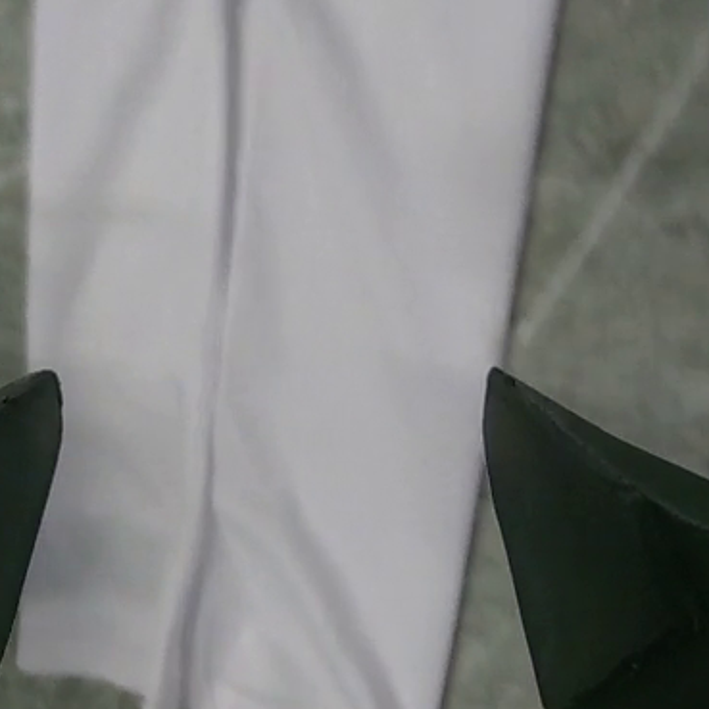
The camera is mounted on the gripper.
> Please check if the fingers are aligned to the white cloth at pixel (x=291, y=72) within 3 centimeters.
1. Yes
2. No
2
